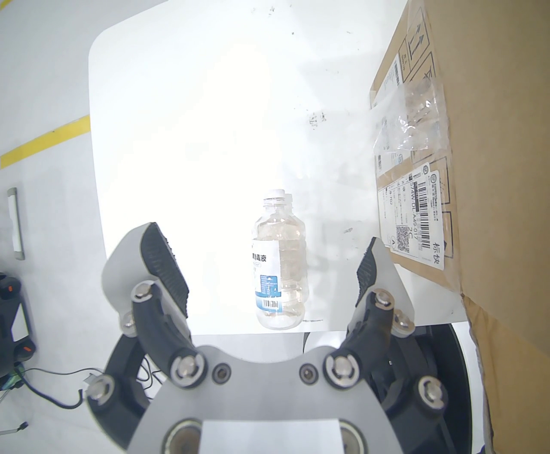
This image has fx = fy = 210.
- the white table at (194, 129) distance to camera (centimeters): 33.2
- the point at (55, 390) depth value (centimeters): 121.6
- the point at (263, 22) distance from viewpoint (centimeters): 30.2
